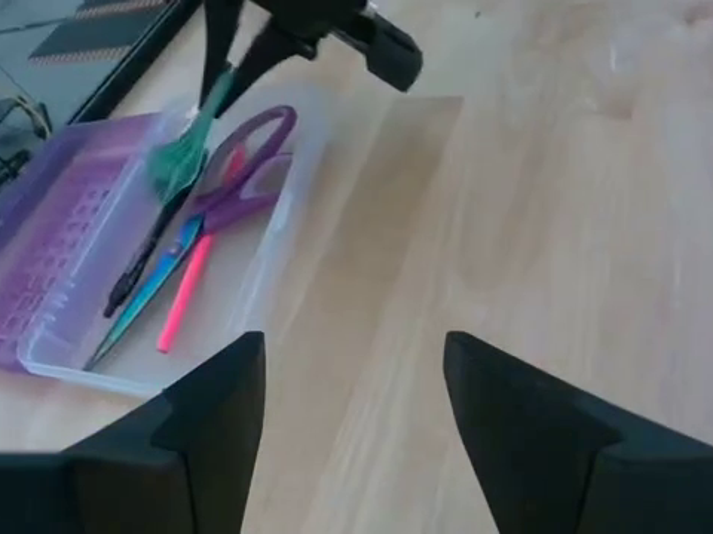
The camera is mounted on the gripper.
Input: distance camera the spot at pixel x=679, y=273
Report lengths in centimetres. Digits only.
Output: 21.4
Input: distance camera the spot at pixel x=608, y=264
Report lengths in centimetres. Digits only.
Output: 22.5
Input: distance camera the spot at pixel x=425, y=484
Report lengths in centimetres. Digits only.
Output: 19.2
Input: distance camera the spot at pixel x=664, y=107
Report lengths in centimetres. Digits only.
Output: 26.7
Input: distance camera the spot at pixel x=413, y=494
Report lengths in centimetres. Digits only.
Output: 19.1
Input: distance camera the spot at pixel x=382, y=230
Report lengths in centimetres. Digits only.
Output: 27.4
